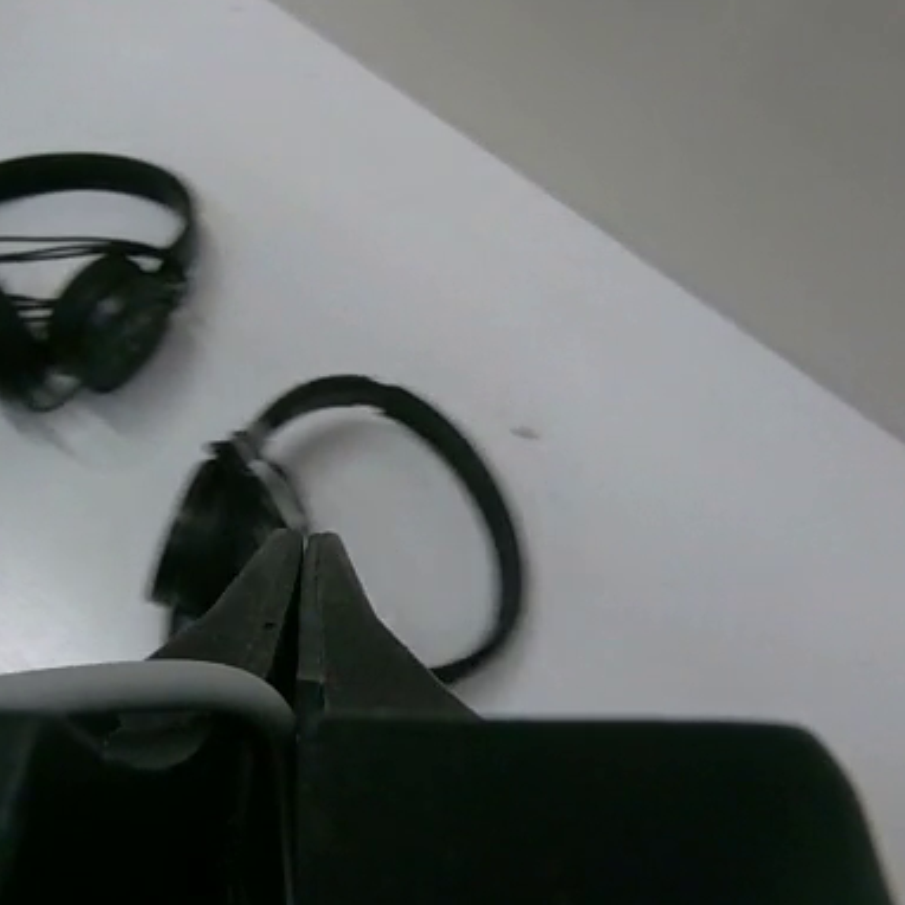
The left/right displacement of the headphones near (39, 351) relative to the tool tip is 141 millimeters left.
